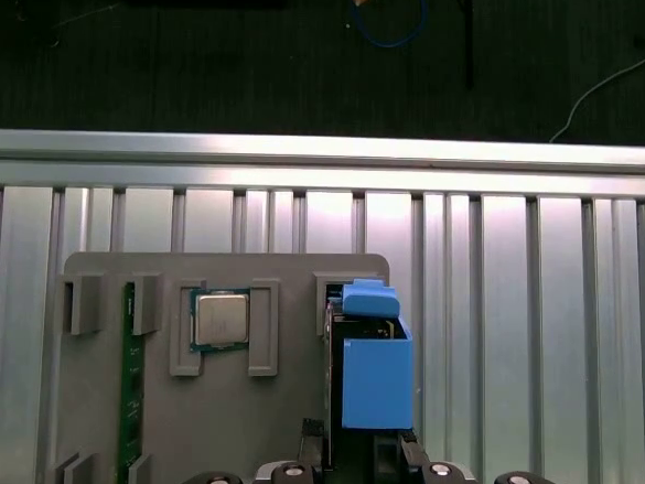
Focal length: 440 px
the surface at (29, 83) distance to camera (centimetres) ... 112
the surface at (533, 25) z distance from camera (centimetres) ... 118
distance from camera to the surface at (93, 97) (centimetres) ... 112
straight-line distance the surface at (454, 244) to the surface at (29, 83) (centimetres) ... 125
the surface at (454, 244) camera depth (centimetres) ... 29
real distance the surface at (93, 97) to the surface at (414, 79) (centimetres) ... 83
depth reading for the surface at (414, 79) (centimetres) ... 115
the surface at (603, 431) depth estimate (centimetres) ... 28
